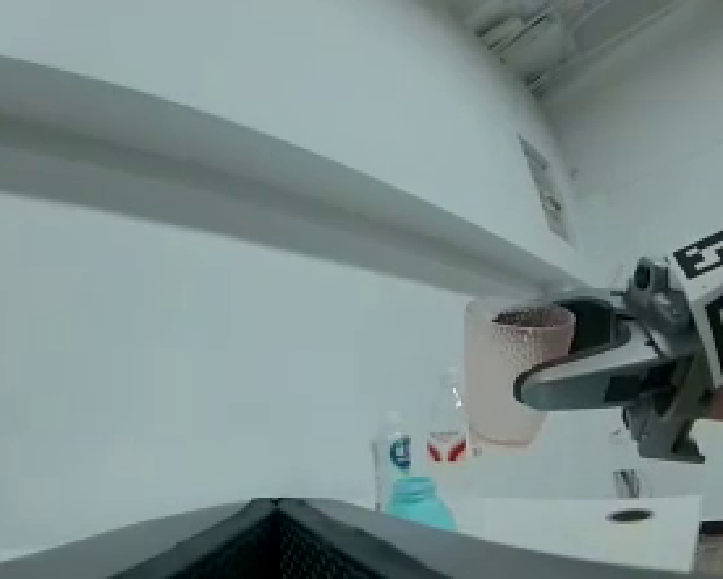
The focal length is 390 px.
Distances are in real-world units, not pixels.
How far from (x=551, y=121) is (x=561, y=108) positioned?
124mm

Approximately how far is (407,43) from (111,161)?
1275 millimetres

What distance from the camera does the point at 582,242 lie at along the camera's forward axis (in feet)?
7.917

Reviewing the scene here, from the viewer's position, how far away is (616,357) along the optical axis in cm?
23.5

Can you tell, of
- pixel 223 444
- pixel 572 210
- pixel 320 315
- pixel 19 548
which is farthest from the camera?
pixel 572 210

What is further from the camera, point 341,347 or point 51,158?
point 341,347

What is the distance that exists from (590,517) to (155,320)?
2.521ft

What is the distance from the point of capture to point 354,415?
920mm

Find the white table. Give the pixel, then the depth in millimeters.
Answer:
(585,530), 452 millimeters

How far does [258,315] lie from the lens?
0.811 meters

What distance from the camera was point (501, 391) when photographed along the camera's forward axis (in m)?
0.266

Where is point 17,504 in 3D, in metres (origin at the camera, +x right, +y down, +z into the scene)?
(-0.497, 0.327, 0.397)

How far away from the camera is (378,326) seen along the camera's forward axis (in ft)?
3.506

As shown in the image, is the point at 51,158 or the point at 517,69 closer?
the point at 51,158

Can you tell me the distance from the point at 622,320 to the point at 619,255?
2.615 meters

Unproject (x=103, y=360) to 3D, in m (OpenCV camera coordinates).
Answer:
(-0.427, 0.119, 0.562)

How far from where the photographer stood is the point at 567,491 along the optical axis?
164.4 centimetres

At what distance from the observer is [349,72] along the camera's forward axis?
1078 millimetres
